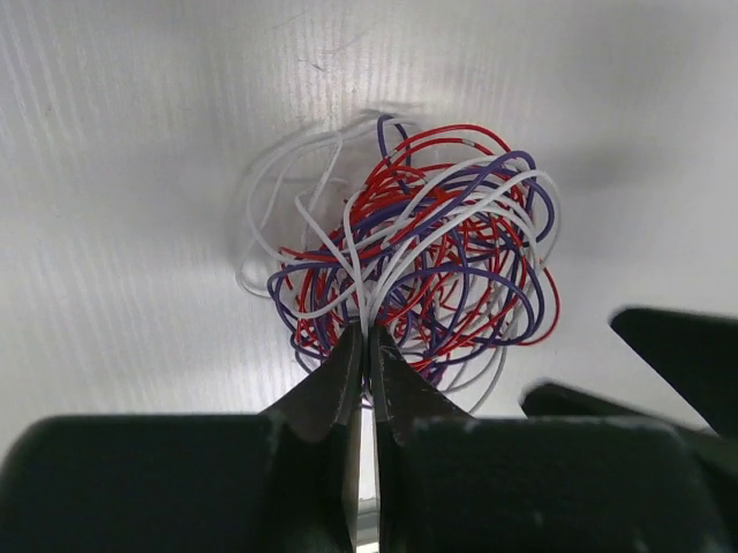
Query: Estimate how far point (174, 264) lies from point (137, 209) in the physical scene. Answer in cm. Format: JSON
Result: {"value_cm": 2.4}
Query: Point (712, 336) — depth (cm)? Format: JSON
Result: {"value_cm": 15.9}
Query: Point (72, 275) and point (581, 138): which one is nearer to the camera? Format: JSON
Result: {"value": "point (72, 275)"}
